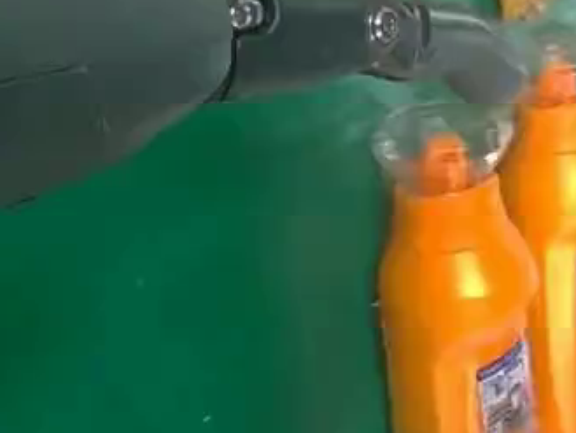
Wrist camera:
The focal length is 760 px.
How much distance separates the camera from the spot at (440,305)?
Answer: 33.4 cm
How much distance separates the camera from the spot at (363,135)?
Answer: 34.6 cm
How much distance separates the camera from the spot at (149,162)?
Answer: 25.7 cm
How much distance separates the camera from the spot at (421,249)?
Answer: 33.8 cm
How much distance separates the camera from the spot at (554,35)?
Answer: 43.8 cm
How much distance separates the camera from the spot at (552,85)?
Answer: 41.0 cm
